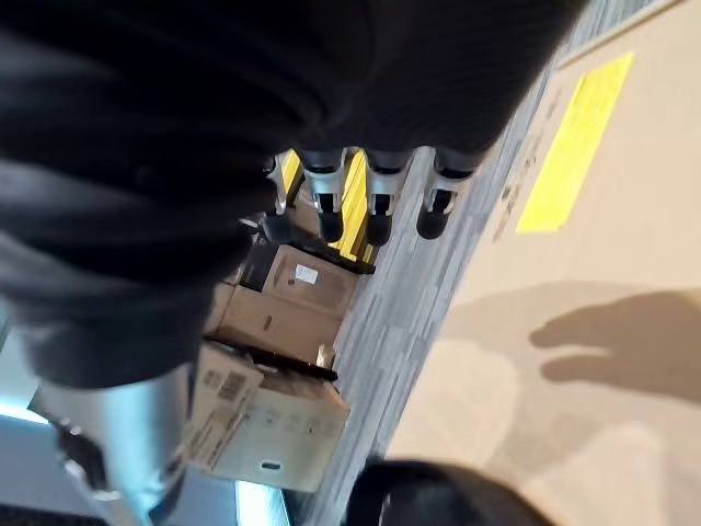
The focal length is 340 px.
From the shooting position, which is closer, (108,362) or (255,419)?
(108,362)

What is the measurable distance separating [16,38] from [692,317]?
9.07 inches

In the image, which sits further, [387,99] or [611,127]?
[611,127]

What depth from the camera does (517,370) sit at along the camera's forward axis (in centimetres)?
22.7

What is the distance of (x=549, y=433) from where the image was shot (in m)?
0.194

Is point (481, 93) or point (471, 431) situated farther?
point (471, 431)

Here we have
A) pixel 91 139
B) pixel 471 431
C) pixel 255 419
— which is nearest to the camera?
pixel 91 139

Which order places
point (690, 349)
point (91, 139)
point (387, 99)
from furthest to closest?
point (690, 349) → point (387, 99) → point (91, 139)

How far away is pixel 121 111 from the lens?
47mm

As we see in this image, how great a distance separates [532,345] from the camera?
0.224m

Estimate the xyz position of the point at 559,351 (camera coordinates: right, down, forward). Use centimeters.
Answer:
(13.4, 4.3, 20.6)

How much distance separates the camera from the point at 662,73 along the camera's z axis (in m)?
0.198

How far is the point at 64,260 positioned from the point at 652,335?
224 millimetres

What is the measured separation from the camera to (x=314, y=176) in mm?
156

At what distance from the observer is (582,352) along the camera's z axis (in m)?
0.193

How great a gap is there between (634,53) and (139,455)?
1.099ft

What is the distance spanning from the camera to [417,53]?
65 mm

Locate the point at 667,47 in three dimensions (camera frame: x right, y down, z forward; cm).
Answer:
(19.6, -13.6, 19.8)

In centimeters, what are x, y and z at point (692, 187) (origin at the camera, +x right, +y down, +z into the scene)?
(17.8, -4.5, 16.9)

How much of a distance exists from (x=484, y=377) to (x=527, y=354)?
38mm

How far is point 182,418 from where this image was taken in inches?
3.72

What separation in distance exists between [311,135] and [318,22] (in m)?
0.026

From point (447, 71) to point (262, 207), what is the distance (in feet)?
0.153
